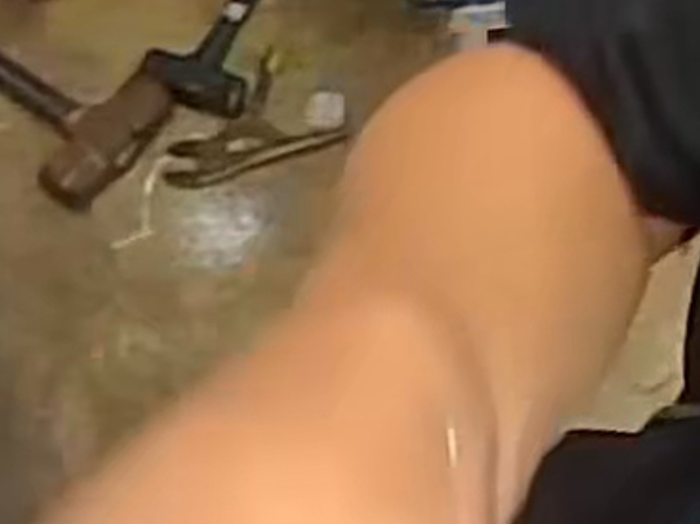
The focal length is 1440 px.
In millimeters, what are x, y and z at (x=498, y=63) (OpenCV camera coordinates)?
(37, -49, 351)

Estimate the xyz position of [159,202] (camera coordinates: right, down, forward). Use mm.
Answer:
(-210, -66, 1605)

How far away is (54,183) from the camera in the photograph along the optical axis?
160.9cm

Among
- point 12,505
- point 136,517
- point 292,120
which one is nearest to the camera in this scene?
point 136,517

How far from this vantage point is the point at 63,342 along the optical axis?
1574 millimetres

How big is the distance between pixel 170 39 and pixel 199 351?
15.85 inches

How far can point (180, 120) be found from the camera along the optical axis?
1.643 m

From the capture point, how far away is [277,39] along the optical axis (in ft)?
5.504

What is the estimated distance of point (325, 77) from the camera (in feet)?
5.473

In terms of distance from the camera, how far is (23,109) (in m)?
1.687

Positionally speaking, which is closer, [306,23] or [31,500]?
[31,500]

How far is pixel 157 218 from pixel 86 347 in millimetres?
158

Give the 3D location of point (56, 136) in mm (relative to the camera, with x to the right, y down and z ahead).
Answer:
(-337, -146, 1670)

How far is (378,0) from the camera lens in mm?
1704

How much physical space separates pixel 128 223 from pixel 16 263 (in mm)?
132

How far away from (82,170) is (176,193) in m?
0.104

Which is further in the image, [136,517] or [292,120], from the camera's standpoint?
[292,120]

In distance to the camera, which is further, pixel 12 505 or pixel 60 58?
pixel 60 58

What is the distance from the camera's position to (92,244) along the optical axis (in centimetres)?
162.0

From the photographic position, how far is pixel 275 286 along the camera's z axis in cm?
159.0

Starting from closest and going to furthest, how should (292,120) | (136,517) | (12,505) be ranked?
(136,517), (12,505), (292,120)

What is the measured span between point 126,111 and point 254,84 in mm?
151

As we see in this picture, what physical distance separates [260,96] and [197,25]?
0.146 m
